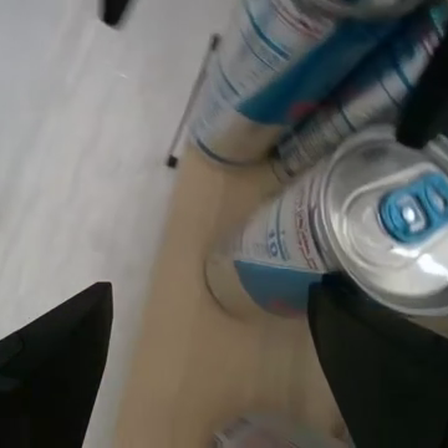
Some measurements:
1. pointing at the slim can seen at column 295, row 41: required horizontal and vertical move
right by 3cm and up by 7cm
2. In the direction the gripper is pointing, how far off is the slim can seen at column 295, row 41?
5cm
